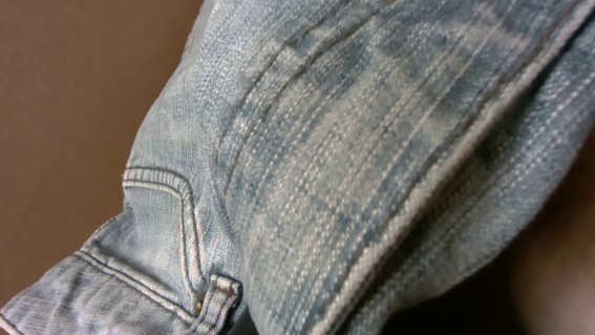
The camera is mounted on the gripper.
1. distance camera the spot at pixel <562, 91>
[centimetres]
6.5
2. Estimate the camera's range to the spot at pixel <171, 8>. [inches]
9.2
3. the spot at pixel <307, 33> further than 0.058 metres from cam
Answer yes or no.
Yes.
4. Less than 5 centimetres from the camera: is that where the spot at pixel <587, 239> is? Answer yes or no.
No.
